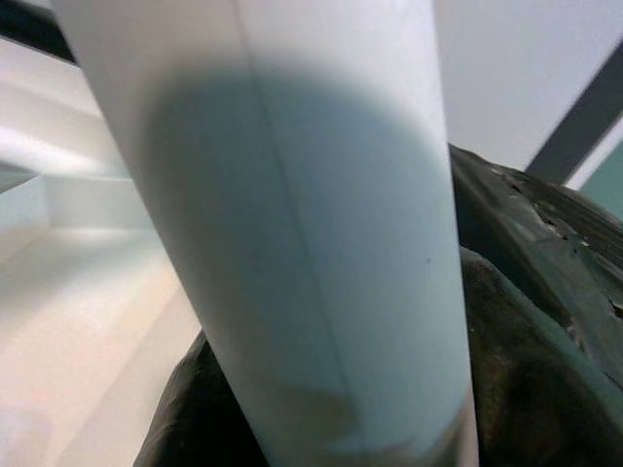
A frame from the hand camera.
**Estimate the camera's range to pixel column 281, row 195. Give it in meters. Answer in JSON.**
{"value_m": 0.051}

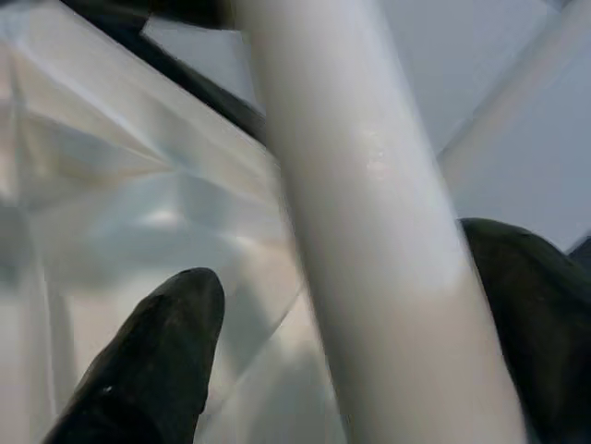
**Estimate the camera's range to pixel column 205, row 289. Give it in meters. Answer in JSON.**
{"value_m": 0.088}

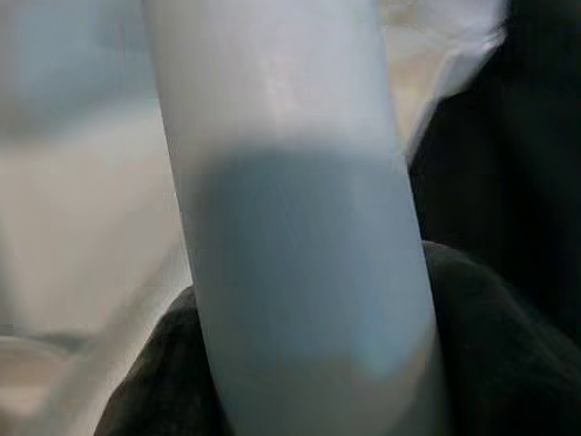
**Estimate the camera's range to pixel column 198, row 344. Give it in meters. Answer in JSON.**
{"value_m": 0.069}

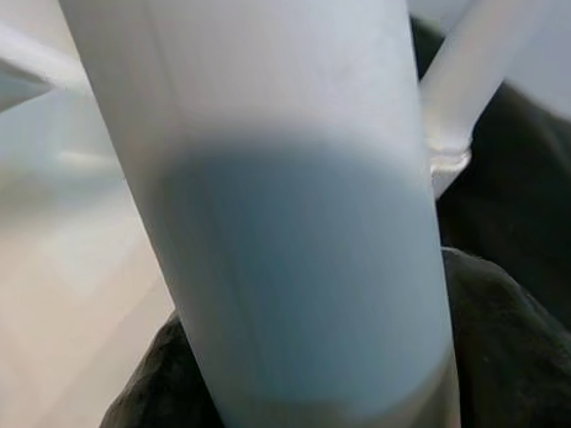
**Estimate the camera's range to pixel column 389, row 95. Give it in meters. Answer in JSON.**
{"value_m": 0.056}

